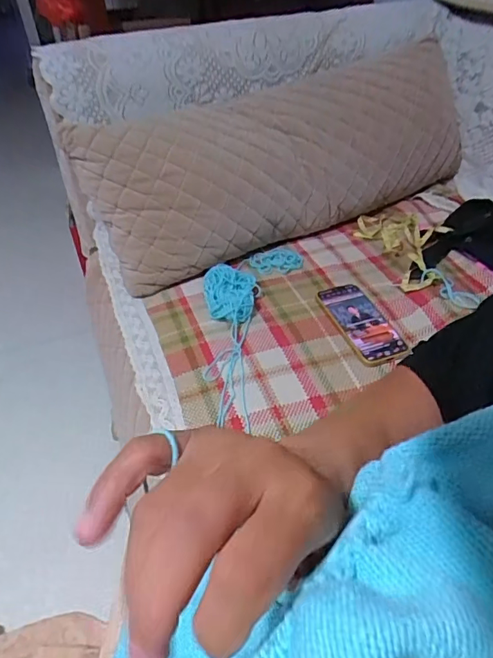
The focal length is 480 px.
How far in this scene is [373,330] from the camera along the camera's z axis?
706 mm

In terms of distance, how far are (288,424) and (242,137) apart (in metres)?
0.511

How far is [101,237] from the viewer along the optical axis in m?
0.896

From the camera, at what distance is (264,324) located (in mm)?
716

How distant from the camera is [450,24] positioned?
106.9 centimetres

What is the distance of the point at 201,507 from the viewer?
158 millimetres

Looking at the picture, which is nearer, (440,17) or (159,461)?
(159,461)

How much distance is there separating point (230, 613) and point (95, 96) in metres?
0.859

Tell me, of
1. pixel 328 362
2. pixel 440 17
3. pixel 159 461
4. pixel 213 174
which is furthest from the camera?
pixel 440 17

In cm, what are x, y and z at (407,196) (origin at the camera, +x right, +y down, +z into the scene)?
(33.7, -27.8, 100.1)

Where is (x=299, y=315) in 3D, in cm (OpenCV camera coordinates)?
(8.1, -2.0, 72.7)

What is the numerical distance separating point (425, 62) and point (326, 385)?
2.571 ft

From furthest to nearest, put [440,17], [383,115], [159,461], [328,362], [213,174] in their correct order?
[440,17]
[383,115]
[213,174]
[328,362]
[159,461]

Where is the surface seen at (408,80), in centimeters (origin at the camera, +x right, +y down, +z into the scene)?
(33.3, -51.2, 98.5)

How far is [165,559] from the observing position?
15.2cm

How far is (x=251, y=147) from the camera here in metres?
0.810

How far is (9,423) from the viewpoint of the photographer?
3.528 feet

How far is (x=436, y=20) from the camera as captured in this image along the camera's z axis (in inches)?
41.78

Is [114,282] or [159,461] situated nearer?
[159,461]

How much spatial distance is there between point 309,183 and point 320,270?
0.511 feet

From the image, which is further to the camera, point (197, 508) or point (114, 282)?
point (114, 282)

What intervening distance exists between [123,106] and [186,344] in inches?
18.52

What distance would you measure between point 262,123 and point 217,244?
0.820ft
